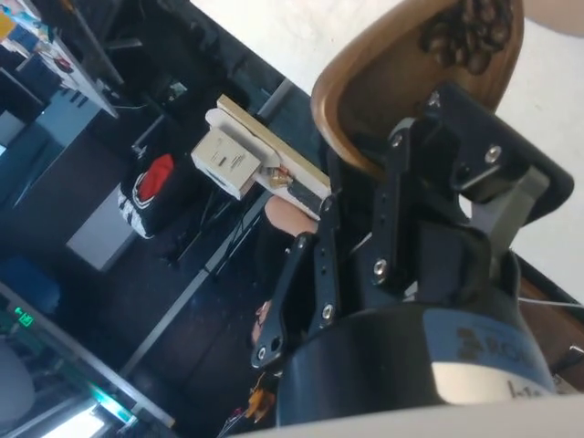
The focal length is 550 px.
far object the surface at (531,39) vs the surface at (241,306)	the surface at (241,306)
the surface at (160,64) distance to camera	268cm
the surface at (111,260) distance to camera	466cm
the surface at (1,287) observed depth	436cm
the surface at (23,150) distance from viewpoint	453cm
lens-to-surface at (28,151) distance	453cm
